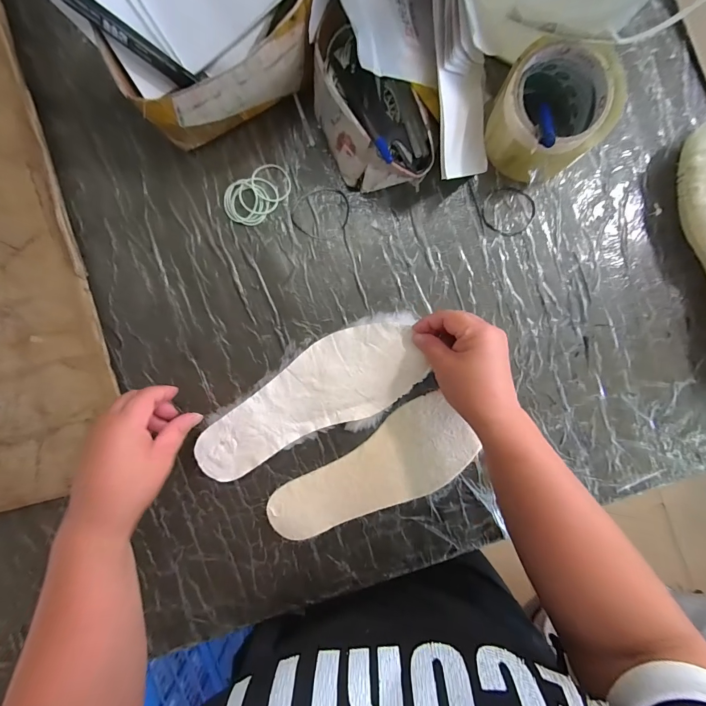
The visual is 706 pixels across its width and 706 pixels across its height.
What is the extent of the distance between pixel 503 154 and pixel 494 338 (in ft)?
0.647

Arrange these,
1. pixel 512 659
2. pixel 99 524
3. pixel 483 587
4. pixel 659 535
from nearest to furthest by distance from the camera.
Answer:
pixel 512 659 < pixel 99 524 < pixel 483 587 < pixel 659 535

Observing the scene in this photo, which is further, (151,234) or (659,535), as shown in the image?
(659,535)

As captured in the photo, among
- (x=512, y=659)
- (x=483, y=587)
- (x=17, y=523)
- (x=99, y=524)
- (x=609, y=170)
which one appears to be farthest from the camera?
(x=483, y=587)

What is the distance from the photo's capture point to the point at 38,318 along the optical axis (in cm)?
39.3

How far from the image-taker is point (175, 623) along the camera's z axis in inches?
16.44

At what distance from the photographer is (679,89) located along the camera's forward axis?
36.7cm

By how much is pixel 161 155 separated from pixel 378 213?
0.818 feet

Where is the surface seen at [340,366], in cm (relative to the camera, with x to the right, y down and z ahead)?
(-1.3, 1.4, 38.5)

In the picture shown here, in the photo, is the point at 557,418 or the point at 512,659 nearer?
the point at 512,659

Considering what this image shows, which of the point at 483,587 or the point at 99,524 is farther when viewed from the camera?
the point at 483,587

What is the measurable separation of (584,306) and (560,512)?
0.222 metres

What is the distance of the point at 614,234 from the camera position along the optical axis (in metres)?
0.377

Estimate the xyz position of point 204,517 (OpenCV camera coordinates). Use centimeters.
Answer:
(-17.6, 19.5, 42.0)

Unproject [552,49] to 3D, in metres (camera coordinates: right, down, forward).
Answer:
(0.171, -0.260, 0.303)

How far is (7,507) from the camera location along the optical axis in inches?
16.41

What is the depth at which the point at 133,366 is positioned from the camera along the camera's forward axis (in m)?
0.411

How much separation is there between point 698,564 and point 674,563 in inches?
2.51

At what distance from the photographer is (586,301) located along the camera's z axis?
385mm

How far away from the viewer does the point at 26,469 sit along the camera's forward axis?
0.406m

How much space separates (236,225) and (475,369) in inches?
11.69

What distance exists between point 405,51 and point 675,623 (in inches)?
18.71

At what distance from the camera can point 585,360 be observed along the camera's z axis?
0.389 m
